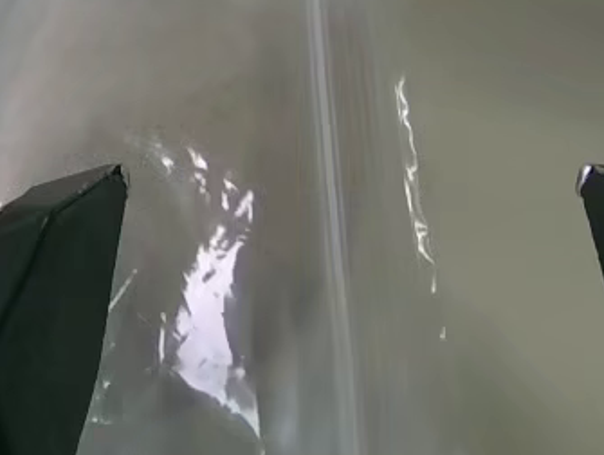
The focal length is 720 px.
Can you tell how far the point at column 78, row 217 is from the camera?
The camera is separated from the point at column 78, row 217 by 8.2cm.
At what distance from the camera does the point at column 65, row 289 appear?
The point at column 65, row 289 is at a depth of 7.7cm.
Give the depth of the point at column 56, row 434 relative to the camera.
The distance between the lens and the point at column 56, row 434 is 7.4cm.
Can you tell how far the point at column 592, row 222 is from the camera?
The point at column 592, row 222 sits 9.9cm from the camera.
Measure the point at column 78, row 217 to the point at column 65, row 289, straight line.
Between the point at column 78, row 217 and the point at column 65, row 289, the distance is 0.9cm.
